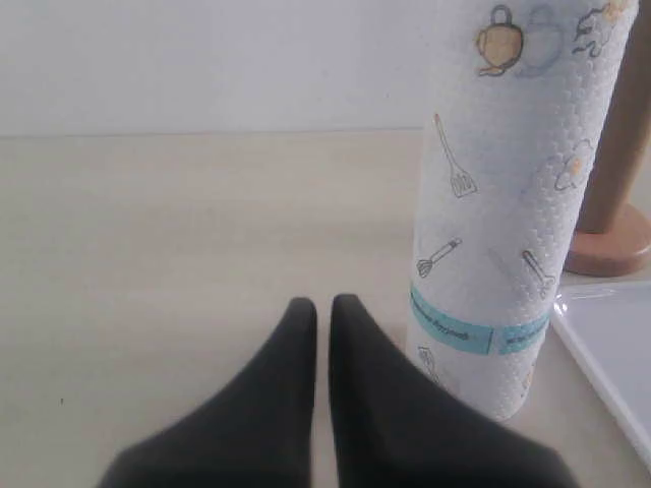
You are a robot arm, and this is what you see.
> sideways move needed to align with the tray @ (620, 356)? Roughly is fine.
0.20 meters to the right.
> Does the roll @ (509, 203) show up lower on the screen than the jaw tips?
Nope.
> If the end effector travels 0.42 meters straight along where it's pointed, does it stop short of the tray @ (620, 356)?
Nope.
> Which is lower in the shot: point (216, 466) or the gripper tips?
Point (216, 466).
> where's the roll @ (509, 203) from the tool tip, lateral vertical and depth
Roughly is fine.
0.08 meters to the right; 0.00 meters up; 0.11 meters forward.
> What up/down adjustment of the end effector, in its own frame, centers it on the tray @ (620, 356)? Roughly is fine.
0.14 meters down.
